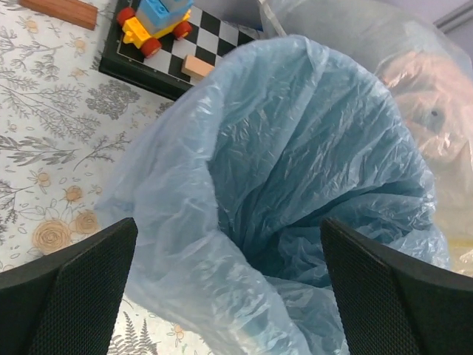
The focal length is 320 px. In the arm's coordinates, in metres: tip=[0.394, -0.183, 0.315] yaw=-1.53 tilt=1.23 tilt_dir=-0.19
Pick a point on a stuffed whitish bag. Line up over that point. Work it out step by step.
Stuffed whitish bag: pixel (399, 47)
Going straight down, the gripper lands at: (208, 226)
Offset right in the image ~ 0.304 m
Offset up in the image ~ 0.272 m
Image right, in the arm's axes = (cos(yaw), sin(yaw)) = (cos(-1.53), sin(-1.53)) = (0.041, -0.999)
Image up, in the arm's axes = (-sin(yaw), cos(yaw)) = (0.999, 0.041)
Move = offset right * image right + offset up * image up = 0.304 * (0.041, -0.999) + 0.272 * (0.999, 0.041) = (0.284, -0.293) m
Target = tip + move = (0.394, -0.183) + (0.284, -0.293) = (0.678, -0.476) m
Distance to move = sqrt(0.284**2 + (-0.293)**2) = 0.408 m
Lined up already (within 0.02 m)? 0.408 >= 0.02, so no
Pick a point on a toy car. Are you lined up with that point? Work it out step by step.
Toy car: pixel (160, 18)
Going straight down, the gripper lands at: (208, 226)
Offset right in the image ~ 0.017 m, after correcting for the viewing angle (in raw pixels, the point is left of the landing spot)
Offset up in the image ~ 0.285 m
Image right, in the arm's axes = (cos(yaw), sin(yaw)) = (cos(-1.53), sin(-1.53)) = (0.041, -0.999)
Image up, in the arm's axes = (-sin(yaw), cos(yaw)) = (0.999, 0.041)
Move = offset right * image right + offset up * image up = 0.017 * (0.041, -0.999) + 0.285 * (0.999, 0.041) = (0.285, -0.005) m
Target = tip + move = (0.394, -0.183) + (0.285, -0.005) = (0.679, -0.188) m
Distance to move = sqrt(0.285**2 + (-0.005)**2) = 0.285 m
Lined up (within 0.02 m)? 0.285 >= 0.02, so no
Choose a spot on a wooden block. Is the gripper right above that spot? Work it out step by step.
Wooden block: pixel (83, 20)
Going straight down, the gripper lands at: (208, 226)
Offset right in the image ~ -0.063 m
Offset up in the image ~ 0.313 m
Image right, in the arm's axes = (cos(yaw), sin(yaw)) = (cos(-1.53), sin(-1.53)) = (0.041, -0.999)
Image up, in the arm's axes = (-sin(yaw), cos(yaw)) = (0.999, 0.041)
Move = offset right * image right + offset up * image up = -0.063 * (0.041, -0.999) + 0.313 * (0.999, 0.041) = (0.310, 0.076) m
Target = tip + move = (0.394, -0.183) + (0.310, 0.076) = (0.704, -0.107) m
Distance to move = sqrt(0.310**2 + 0.076**2) = 0.319 m
Lined up (within 0.02 m)? 0.319 >= 0.02, so no
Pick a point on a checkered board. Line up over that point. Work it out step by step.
Checkered board: pixel (153, 73)
Going straight down, the gripper lands at: (208, 226)
Offset right in the image ~ 0.032 m, after correcting for the viewing angle (in raw pixels, the point is left of the landing spot)
Offset up in the image ~ 0.247 m
Image right, in the arm's axes = (cos(yaw), sin(yaw)) = (cos(-1.53), sin(-1.53)) = (0.041, -0.999)
Image up, in the arm's axes = (-sin(yaw), cos(yaw)) = (0.999, 0.041)
Move = offset right * image right + offset up * image up = 0.032 * (0.041, -0.999) + 0.247 * (0.999, 0.041) = (0.248, -0.022) m
Target = tip + move = (0.394, -0.183) + (0.248, -0.022) = (0.642, -0.205) m
Distance to move = sqrt(0.248**2 + (-0.022)**2) = 0.249 m
Lined up already (within 0.02 m)? 0.249 >= 0.02, so no
